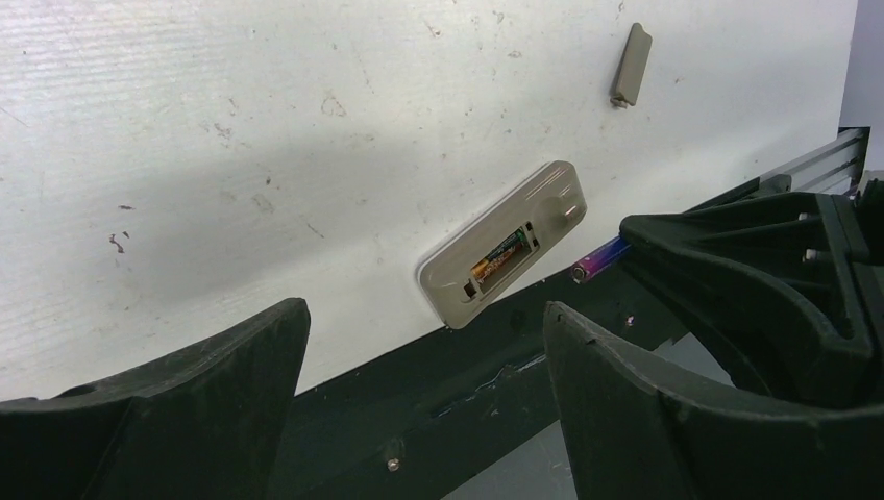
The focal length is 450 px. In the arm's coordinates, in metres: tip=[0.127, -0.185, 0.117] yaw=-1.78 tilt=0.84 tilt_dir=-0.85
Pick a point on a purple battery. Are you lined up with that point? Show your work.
Purple battery: pixel (606, 254)
Spot straight below the gripper: (317, 243)
Offset right in the picture ≈ 0.113 m
Offset up in the picture ≈ -0.001 m
Picture right, in the arm's axes = (cos(yaw), sin(yaw)) = (cos(-1.78), sin(-1.78)) = (-0.208, -0.978)
Picture up, in the arm's axes = (-sin(yaw), cos(yaw)) = (0.978, -0.208)
Move = offset right × picture right + offset up × picture up = 0.113 × (-0.208, -0.978) + (-0.001) × (0.978, -0.208) = (-0.024, -0.110) m
Goal = tip + move = (0.127, -0.185) + (-0.024, -0.110) = (0.103, -0.295) m
Length of the move = √((-0.024)² + (-0.110)²) = 0.113 m
Lined up (within 0.02 m)? 0.113 ≥ 0.02, so no
